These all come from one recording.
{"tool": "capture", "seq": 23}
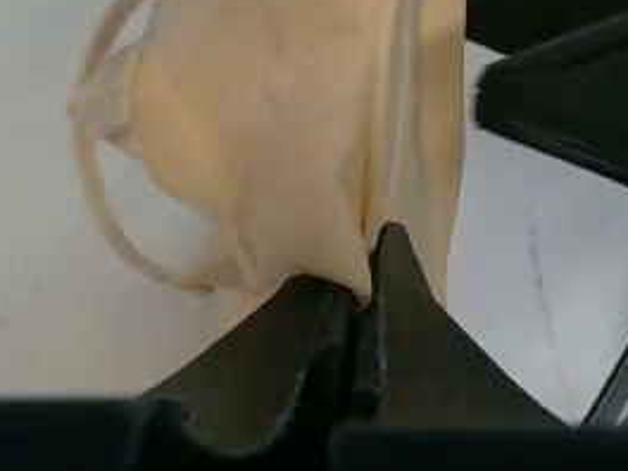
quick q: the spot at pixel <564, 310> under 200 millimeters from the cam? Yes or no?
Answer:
no
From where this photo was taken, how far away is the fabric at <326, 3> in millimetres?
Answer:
109
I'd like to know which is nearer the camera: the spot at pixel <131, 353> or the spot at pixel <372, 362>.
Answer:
spot at pixel <372, 362>
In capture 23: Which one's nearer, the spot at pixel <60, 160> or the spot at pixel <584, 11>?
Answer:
spot at pixel <584, 11>
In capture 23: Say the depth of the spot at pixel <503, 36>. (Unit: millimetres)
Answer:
252
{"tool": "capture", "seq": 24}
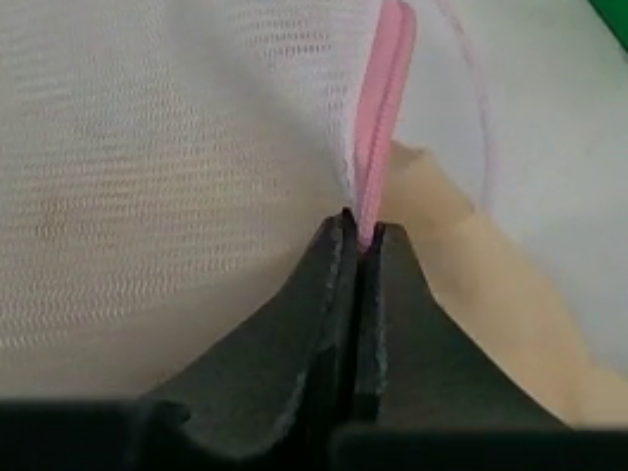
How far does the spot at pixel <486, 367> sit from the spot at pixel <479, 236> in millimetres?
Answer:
80
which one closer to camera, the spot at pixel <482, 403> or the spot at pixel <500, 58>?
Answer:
spot at pixel <482, 403>
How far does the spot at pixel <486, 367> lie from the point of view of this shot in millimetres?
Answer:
89
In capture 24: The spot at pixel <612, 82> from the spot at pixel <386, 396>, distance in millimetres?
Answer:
495
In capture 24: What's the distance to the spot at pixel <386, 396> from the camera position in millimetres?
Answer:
81
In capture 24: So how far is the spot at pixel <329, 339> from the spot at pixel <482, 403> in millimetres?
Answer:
22
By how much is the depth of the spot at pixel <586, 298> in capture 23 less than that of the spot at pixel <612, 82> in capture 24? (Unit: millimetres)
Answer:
83
